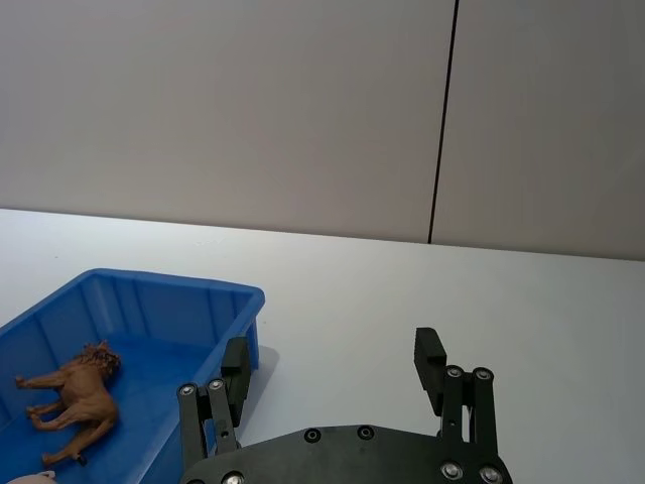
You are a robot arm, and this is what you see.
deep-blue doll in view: No.
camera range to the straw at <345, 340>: Not found.
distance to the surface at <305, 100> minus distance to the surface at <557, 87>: 0.074 meters.
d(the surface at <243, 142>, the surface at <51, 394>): 0.380 meters.
